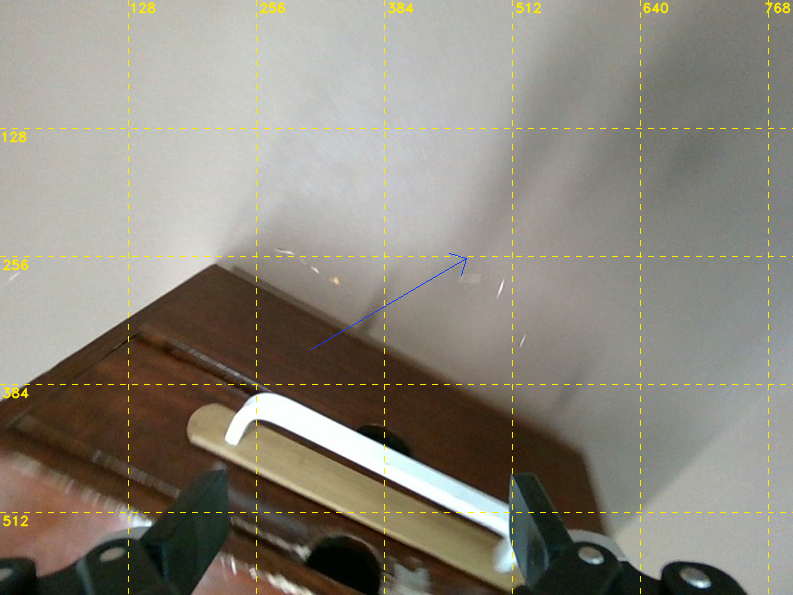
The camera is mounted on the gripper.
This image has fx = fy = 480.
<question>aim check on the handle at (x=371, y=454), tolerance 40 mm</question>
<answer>Yes</answer>
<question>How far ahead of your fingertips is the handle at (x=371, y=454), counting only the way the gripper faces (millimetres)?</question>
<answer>Approx. 67 mm</answer>
